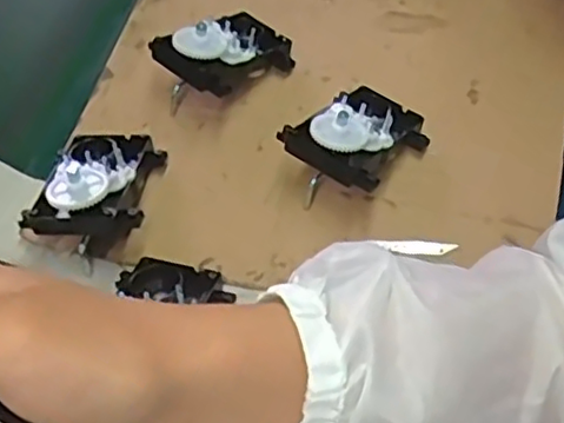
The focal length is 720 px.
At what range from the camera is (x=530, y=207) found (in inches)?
20.43

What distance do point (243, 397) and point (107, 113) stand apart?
392 mm

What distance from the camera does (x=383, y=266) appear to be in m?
0.315

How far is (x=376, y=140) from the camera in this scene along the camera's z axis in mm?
531

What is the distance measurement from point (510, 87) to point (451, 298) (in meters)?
0.332

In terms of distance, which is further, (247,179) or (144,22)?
(144,22)

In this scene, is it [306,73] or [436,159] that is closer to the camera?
[436,159]

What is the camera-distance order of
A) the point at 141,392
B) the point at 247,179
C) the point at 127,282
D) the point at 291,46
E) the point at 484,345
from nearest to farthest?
the point at 141,392, the point at 484,345, the point at 127,282, the point at 247,179, the point at 291,46

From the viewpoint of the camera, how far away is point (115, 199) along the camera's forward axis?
53.0cm

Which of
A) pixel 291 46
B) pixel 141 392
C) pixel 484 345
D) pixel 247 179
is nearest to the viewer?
pixel 141 392

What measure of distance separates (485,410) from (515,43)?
0.397 meters

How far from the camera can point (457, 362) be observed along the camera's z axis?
0.306 meters

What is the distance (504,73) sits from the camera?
599mm

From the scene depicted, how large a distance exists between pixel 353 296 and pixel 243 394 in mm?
64

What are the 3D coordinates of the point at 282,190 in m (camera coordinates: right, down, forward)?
(0.000, -0.016, 0.553)

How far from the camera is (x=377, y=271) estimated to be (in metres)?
0.313

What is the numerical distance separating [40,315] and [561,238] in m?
0.259

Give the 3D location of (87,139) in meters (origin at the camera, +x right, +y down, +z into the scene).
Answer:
(-0.151, -0.056, 0.581)

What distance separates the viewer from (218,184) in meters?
0.561

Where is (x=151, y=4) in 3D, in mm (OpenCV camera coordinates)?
(-120, -191, 683)

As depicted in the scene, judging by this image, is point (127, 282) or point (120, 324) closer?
point (120, 324)

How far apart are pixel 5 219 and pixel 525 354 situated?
0.399 m

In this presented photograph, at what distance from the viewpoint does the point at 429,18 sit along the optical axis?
638 millimetres
